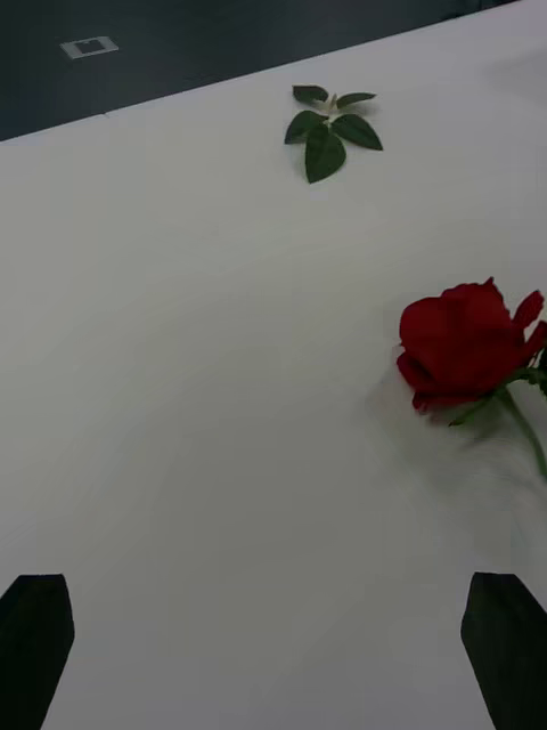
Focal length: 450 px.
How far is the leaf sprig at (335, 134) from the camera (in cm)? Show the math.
Real span ≈ 9.0 cm
Opposite edges: (285, 134), (376, 134)
Span in the image = 376 − 285 = 91 px
Distance from the camera = focal length × real span / span in the image = 450 × 9.0 / 91 = 44.5 cm
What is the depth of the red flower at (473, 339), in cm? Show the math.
Real span ≈ 6.1 cm
Opposite edges: (453, 288), (493, 389)
Span in the image = √((493 − 453)² + (389 − 288)²) = 109 px
Distance from the camera = focal length × real span / span in the image = 450 × 6.1 / 109 = 25.2 cm
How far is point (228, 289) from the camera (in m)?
0.324
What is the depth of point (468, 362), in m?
0.244
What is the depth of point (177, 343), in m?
0.295
